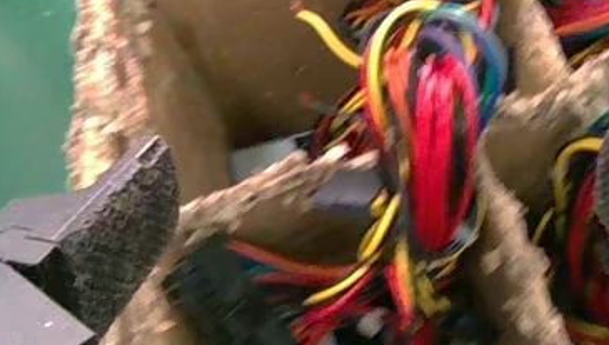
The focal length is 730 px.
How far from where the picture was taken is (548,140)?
0.23 m

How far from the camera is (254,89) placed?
31.7 centimetres

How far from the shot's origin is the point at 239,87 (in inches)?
12.45

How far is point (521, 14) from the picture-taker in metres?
0.23

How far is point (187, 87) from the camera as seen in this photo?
29.3 centimetres

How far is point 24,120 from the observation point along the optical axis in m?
1.35

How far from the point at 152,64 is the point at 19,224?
14.9 centimetres

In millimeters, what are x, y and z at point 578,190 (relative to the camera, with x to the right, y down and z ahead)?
(92, 6, 242)

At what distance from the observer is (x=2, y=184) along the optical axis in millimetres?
1306

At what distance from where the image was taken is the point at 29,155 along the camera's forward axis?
131.7 centimetres

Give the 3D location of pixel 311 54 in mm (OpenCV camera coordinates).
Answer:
(3, -50, 302)

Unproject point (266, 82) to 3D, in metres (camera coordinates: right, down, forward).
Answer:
(-0.016, -0.040, 0.315)

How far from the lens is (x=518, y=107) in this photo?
0.725 feet

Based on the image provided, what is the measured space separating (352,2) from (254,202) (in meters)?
0.09
